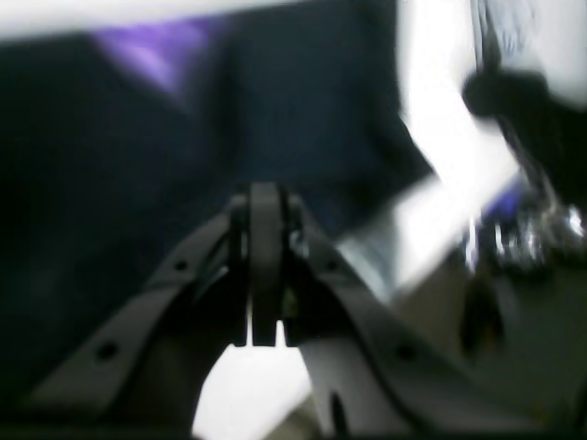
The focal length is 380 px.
Q1. Please compute the straight-line distance between the dark cloth near (16,187) and the point at (282,296).
Options: 12 cm | 6 cm
A1. 12 cm

Q2. From the camera's viewpoint, is the dark cloth near (16,187) closer in than the point at (280,103)?
Options: Yes | No
A2. Yes

Q3. Which is more close to camera, the point at (285,287) or the point at (64,38)?
Options: the point at (285,287) | the point at (64,38)
A3. the point at (285,287)

Q4. Quick one: depth of the point at (127,236)?
Options: 25 cm | 18 cm | 50 cm | 36 cm
A4. 18 cm

Q5. how far the point at (452,228) from the point at (191,114)
Options: 4 cm | 8 cm | 17 cm | 35 cm
A5. 35 cm

Q6. Camera-to-point at (282,296) range?
Options: 5 cm | 10 cm
A6. 10 cm

